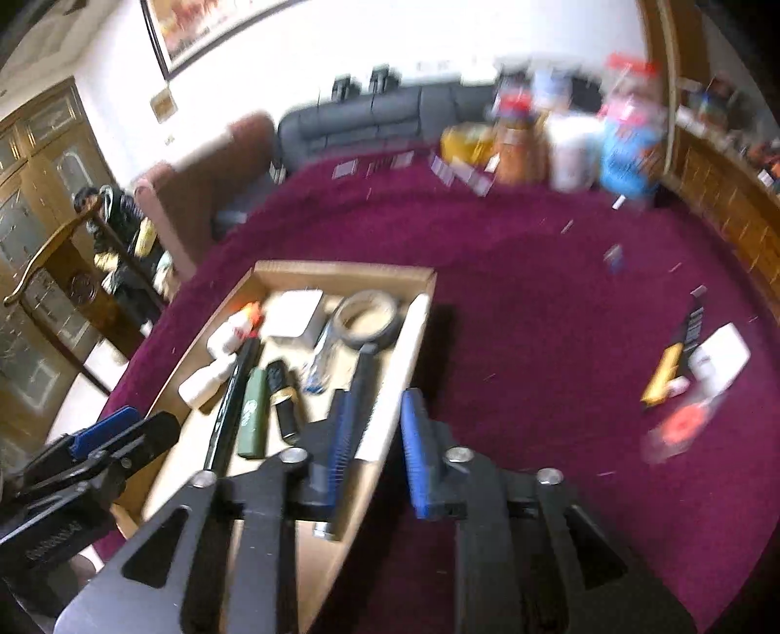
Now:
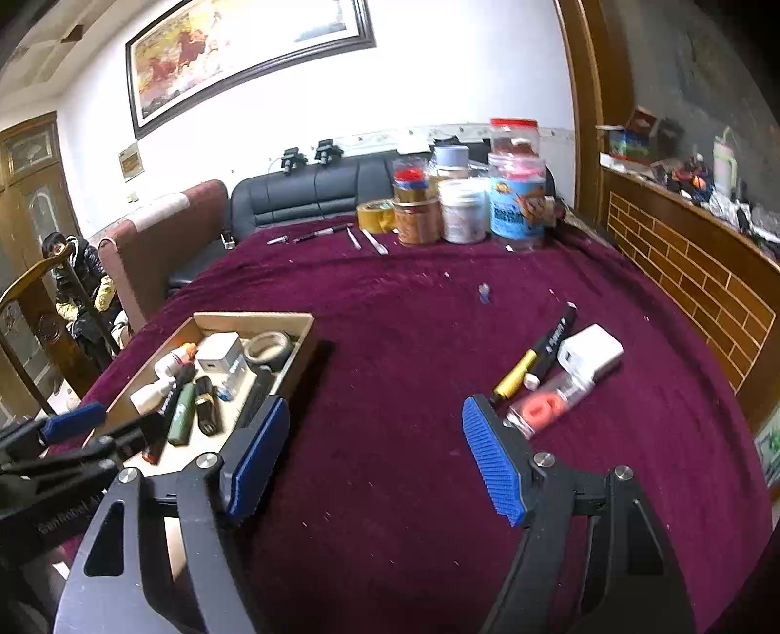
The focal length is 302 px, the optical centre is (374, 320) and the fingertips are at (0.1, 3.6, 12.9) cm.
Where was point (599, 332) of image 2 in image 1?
[732, 334]
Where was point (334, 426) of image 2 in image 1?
[472, 437]
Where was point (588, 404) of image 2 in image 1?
[717, 419]
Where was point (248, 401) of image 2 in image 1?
[350, 400]
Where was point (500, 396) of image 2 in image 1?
[653, 402]
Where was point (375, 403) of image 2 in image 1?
[522, 402]
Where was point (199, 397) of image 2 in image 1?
[277, 392]
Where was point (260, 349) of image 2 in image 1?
[353, 315]
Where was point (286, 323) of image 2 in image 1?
[389, 280]
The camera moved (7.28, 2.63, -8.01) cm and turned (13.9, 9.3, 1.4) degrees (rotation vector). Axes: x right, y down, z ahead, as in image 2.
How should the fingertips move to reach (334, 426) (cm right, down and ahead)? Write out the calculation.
In image 1: (472, 437)
Lens distortion: too large to triangulate
Estimated depth ≈ 24.3 cm
Right of the camera ≈ -3.4 cm
Down from the camera ≈ 9.1 cm
Offset = (right, down, depth) - fingertips = (-3.4, 9.1, 24.3) - (0.1, 3.6, 12.9) = (-3.5, 5.5, 11.4) cm
Between the fingers? no
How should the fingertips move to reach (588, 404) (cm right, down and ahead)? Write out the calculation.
In image 1: (717, 419)
Lens distortion: too large to triangulate
Estimated depth ≈ 21.0 cm
Right of the camera ≈ 19.1 cm
Down from the camera ≈ 7.5 cm
Offset = (right, down, depth) - fingertips = (19.1, 7.5, 21.0) - (0.1, 3.6, 12.9) = (19.0, 3.9, 8.1) cm
Between the fingers? no
